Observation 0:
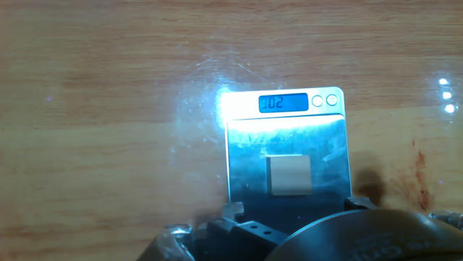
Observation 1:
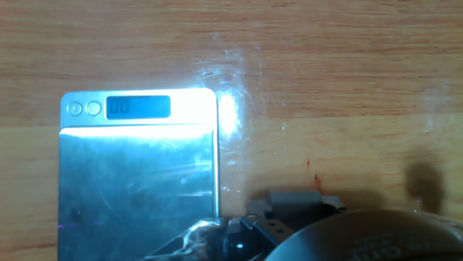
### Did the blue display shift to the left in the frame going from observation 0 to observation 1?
yes

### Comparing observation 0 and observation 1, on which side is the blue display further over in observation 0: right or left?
right

